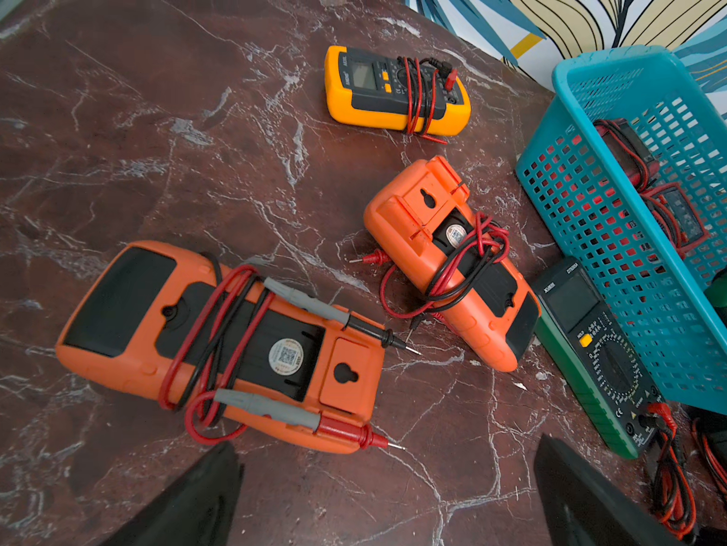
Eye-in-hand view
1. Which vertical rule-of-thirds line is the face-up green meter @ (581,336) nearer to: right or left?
right
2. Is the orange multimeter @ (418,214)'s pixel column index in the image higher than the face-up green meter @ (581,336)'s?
no
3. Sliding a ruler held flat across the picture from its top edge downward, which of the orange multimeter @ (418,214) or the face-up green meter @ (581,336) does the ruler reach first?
the orange multimeter
